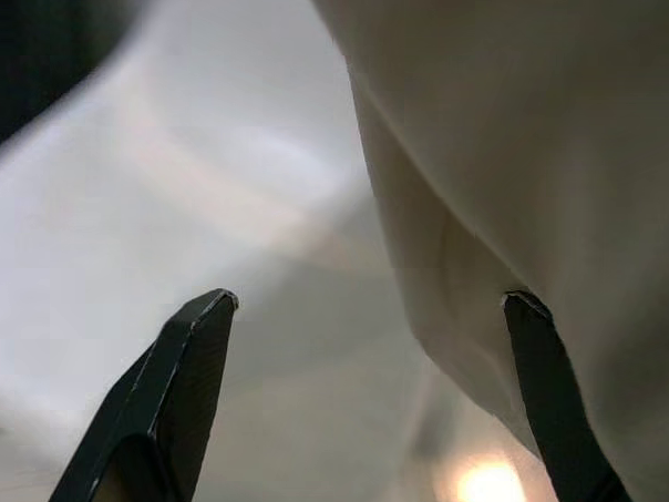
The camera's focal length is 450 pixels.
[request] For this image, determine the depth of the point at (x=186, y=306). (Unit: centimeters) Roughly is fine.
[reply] The depth is 10 centimeters.
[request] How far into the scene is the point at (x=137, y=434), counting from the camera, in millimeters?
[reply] I'd say 66 millimeters.
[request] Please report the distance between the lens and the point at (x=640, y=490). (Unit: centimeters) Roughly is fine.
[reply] It's 6 centimeters away.
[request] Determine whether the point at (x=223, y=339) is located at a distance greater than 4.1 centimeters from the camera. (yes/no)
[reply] yes
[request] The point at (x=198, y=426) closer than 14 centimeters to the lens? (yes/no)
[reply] yes
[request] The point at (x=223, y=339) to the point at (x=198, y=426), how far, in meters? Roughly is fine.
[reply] About 0.02 meters apart.
